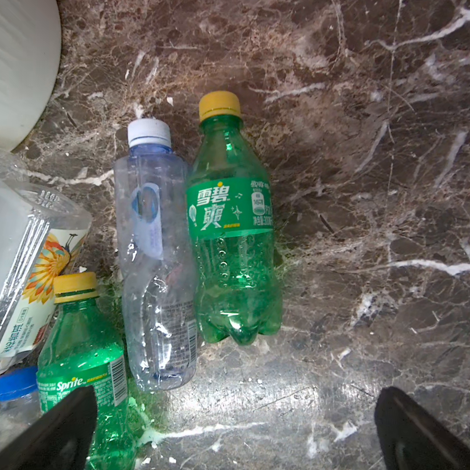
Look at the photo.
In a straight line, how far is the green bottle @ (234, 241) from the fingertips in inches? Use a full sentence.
The gap from the gripper tips to the green bottle is around 3.8 in.
